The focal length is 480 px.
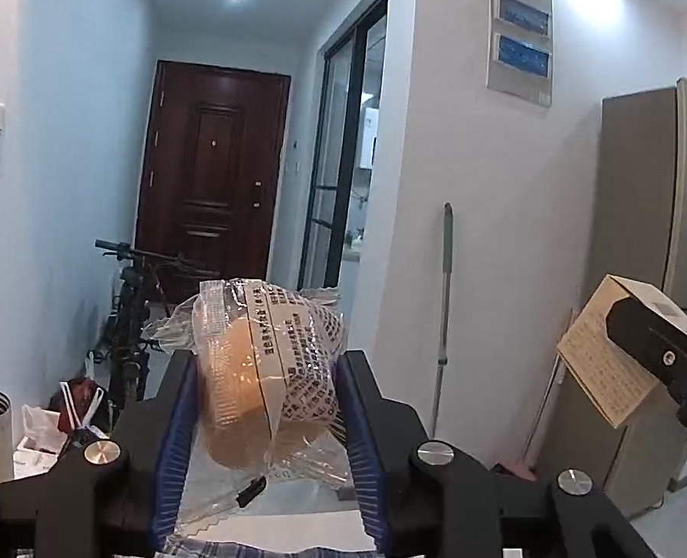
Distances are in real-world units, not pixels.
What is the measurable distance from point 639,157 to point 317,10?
236.4 centimetres

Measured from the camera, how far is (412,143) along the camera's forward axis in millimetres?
1570

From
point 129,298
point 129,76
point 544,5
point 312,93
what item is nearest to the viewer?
point 544,5

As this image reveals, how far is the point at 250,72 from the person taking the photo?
390.6 centimetres

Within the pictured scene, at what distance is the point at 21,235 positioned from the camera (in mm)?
1327

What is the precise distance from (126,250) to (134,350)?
0.434 metres

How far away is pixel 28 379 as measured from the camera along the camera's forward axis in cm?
149.3

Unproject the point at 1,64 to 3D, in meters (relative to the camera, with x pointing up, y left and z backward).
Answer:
(0.576, 0.910, -0.932)

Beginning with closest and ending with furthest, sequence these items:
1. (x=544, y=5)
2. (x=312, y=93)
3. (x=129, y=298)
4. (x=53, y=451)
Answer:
(x=53, y=451), (x=544, y=5), (x=129, y=298), (x=312, y=93)

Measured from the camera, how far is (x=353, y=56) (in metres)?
2.524

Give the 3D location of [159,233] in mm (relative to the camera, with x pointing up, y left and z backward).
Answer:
(392, 1617, -3950)

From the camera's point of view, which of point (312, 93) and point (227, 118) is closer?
point (312, 93)

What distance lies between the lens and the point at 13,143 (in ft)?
3.729

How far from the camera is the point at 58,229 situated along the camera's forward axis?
1.747 metres

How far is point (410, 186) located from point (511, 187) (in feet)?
1.419

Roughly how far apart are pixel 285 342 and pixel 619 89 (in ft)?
7.555

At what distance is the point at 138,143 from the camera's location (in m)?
3.433

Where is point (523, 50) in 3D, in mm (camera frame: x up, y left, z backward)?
(870, -743, -1619)

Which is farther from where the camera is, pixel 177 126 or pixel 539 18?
pixel 177 126

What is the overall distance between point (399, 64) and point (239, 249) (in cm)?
286.8

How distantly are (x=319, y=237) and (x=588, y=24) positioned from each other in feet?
6.527

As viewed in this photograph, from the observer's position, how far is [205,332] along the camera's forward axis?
0.370 ft

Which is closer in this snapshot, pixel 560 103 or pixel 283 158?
pixel 560 103
